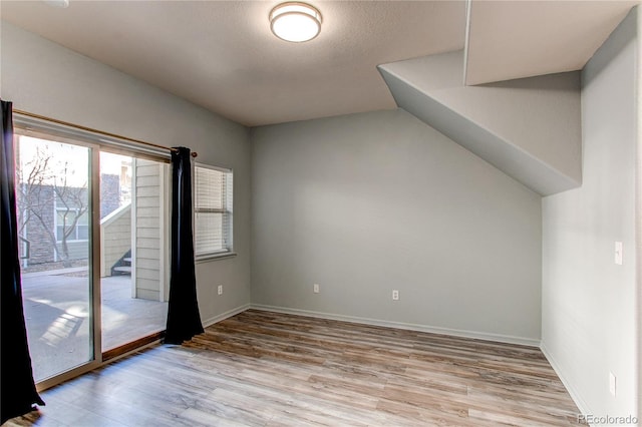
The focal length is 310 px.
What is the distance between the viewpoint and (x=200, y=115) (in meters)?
3.72

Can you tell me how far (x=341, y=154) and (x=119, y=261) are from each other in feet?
8.99

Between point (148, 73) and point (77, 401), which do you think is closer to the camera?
point (77, 401)

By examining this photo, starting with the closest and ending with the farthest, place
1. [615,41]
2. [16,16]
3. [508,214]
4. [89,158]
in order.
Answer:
[615,41]
[16,16]
[89,158]
[508,214]

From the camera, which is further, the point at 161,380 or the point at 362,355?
the point at 362,355

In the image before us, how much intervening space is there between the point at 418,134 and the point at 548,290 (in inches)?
81.1

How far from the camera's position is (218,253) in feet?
13.2

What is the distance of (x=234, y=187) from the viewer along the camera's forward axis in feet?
14.0

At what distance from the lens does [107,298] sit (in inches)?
113

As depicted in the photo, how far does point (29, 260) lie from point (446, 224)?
383cm

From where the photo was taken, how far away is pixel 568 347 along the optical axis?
2.40 meters

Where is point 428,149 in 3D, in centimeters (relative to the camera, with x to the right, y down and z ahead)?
(125, -74, 360)

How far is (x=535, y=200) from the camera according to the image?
3215mm

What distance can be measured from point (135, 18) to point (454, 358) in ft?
12.3

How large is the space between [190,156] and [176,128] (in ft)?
1.07

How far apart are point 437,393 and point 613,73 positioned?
2331 millimetres

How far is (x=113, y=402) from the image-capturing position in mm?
2227

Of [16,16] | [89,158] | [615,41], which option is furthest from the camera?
[89,158]

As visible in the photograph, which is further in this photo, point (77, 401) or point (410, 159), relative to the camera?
point (410, 159)

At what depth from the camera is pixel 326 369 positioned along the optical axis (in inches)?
107

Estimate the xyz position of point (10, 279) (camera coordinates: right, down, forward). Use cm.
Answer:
(-205, 43, 205)

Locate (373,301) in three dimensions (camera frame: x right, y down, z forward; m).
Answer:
(0.66, 1.09, 3.87)

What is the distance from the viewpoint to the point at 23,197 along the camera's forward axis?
231 centimetres
